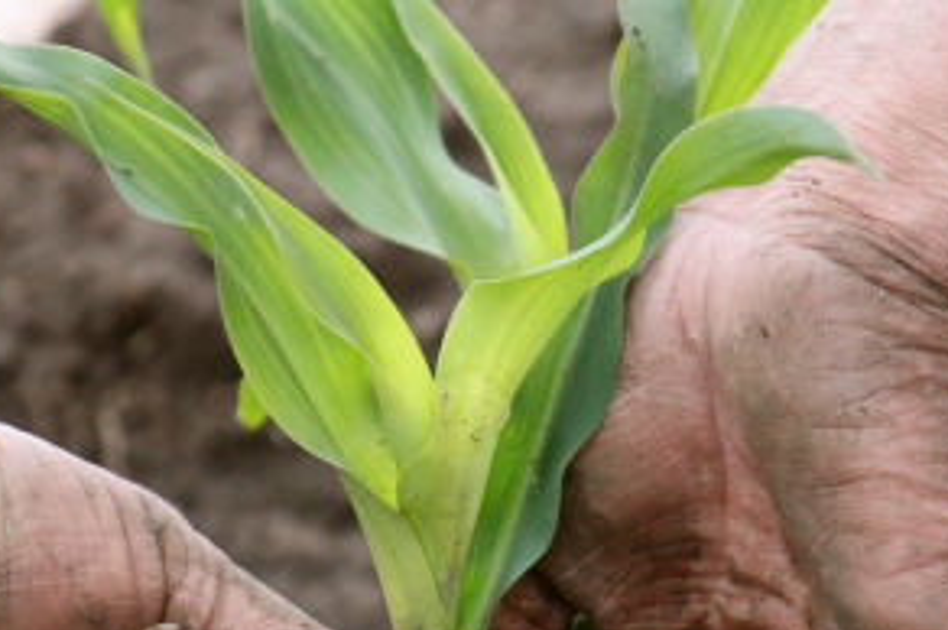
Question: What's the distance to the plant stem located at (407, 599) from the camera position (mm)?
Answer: 459 mm

